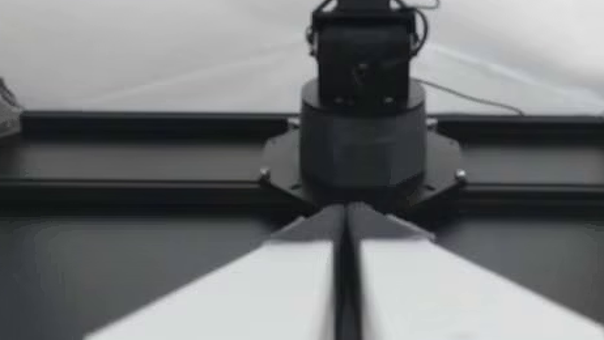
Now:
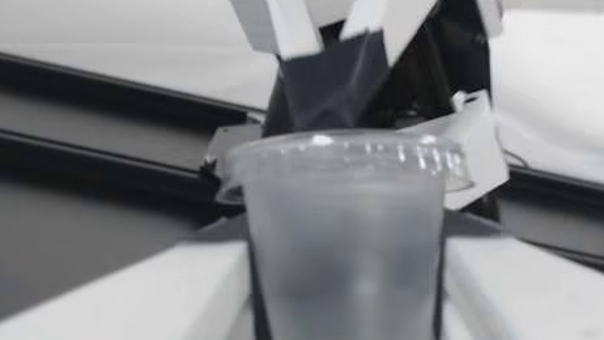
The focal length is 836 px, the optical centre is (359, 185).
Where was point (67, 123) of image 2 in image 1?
[151, 162]
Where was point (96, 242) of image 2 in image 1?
[194, 255]
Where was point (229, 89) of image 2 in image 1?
[269, 97]
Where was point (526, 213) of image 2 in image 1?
[523, 156]
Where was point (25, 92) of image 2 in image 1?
[113, 141]
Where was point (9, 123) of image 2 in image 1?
[110, 172]
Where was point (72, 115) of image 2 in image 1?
[153, 154]
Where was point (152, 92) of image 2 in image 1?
[209, 120]
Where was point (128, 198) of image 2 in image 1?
[210, 214]
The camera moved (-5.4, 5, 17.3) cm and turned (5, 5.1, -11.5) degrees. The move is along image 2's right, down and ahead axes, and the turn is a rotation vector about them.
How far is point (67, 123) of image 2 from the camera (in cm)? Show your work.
Same point in image 1: (151, 162)
Lens distortion: small
With the camera's turn undone = (151, 162) rotated by (-5, -5.1, 11.5) degrees = (72, 185)
Shift in y = 185 − 123 = 62 px
Pixels from centre = 185 − 185 = 0 px
Depth = (focal length × move down − pixels from centre × move ahead) ÷ shift = (836 × 5 − 0 × 17.3) ÷ 62 = (4180 − 0) ÷ 62 = 4180 ÷ 62 = 67.4 cm
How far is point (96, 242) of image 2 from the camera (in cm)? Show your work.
Same point in image 1: (194, 255)
Lens distortion: small
With the camera's turn undone = (194, 255) rotated by (-5, -5.1, 11.5) degrees = (95, 288)
Shift in y = 288 − 242 = 46 px
Pixels from centre = 288 − 185 = 103 px
Depth = (focal length × move down − pixels from centre × move ahead) ÷ shift = (836 × 5 − 103 × 17.3) ÷ 46 = (4180 − 1781.9) ÷ 46 = 2398.1 ÷ 46 = 52.1 cm
